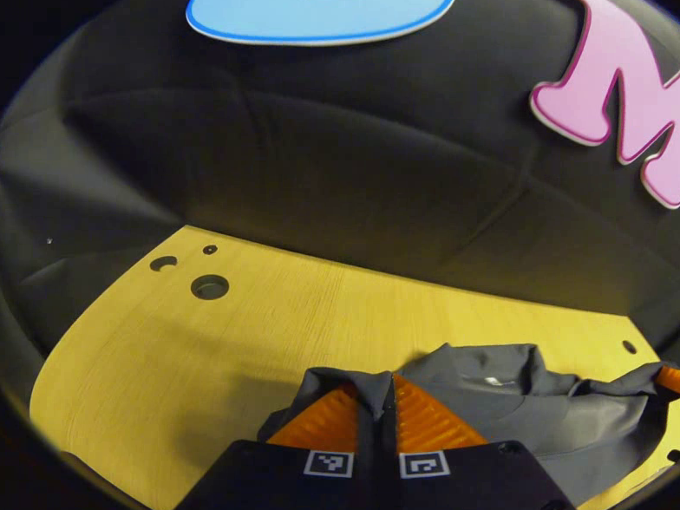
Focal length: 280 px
range to the surface at (160, 336) (centimetres): 28
lens-to-surface at (493, 251) distance (centimetres): 34
estimated depth of the pale wooden table at pixel (189, 355) (centimetres): 27
camera range to the surface at (346, 64) (centimetres): 19
larger camera distance the surface at (587, 369) or the surface at (447, 88): surface at (587, 369)
camera distance the surface at (263, 362) minus the surface at (441, 50) (centimetres): 13
